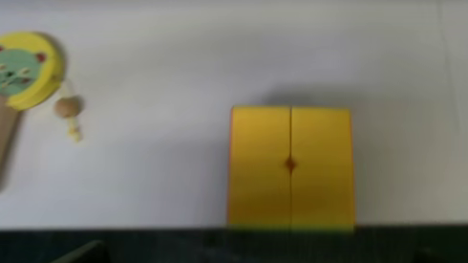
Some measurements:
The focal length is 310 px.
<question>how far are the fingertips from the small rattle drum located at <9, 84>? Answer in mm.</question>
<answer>188mm</answer>
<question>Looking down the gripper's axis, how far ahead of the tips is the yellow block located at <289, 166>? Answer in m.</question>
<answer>0.023m</answer>
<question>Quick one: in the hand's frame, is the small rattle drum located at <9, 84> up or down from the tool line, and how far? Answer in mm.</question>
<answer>up by 23mm</answer>
